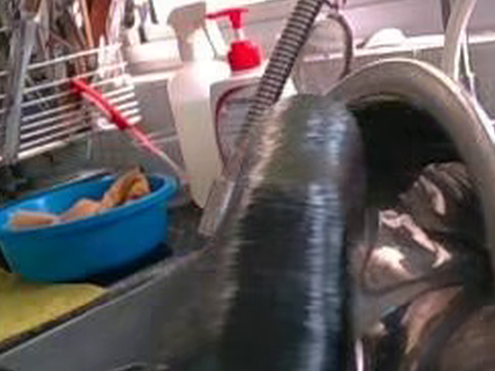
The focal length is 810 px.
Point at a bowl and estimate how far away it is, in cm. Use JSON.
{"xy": [104, 243], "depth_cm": 65.9}
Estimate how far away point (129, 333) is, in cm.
63.6
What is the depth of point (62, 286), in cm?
65.5
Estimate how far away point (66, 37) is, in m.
0.833
